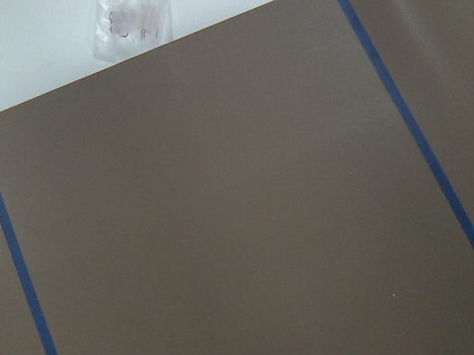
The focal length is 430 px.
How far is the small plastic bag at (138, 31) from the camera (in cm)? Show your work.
True size ~ 9.8 cm
Edge pixels: (95, 31), (171, 31)
Apparent size = 171 - 95 = 76 px
Distance = focal length * true size / apparent size = 430 * 9.8 / 76 = 55.4 cm
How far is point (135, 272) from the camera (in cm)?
41.2
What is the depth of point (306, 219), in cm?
41.3
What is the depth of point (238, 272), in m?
0.408
